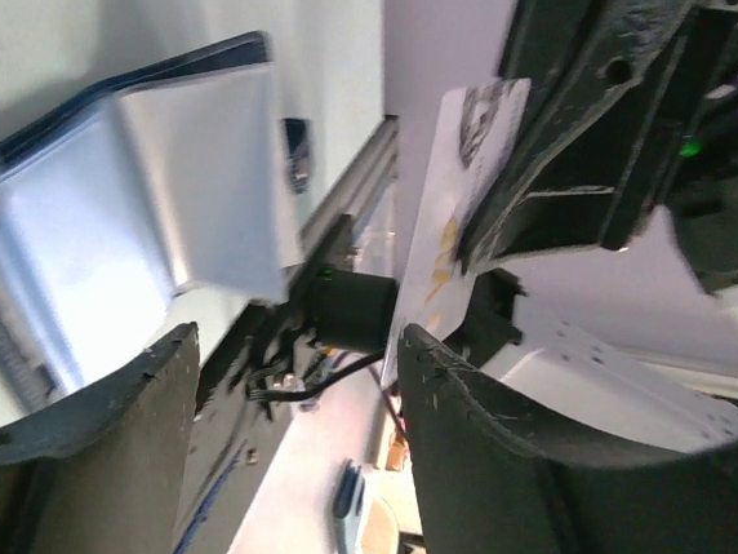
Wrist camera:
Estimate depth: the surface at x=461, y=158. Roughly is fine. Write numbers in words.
One hundred forty-seven millimetres.

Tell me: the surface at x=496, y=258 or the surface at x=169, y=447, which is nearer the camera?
The surface at x=169, y=447.

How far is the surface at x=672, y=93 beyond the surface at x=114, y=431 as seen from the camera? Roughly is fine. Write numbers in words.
One hundred thirty millimetres.

